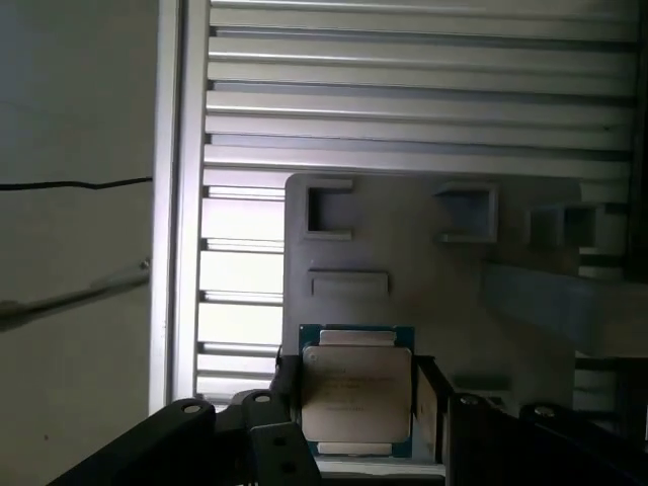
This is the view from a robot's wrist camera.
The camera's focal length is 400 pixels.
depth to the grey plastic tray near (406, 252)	294 millimeters
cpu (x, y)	(354, 395)
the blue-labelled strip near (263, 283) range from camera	blue-labelled strip not visible
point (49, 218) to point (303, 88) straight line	1161 millimeters
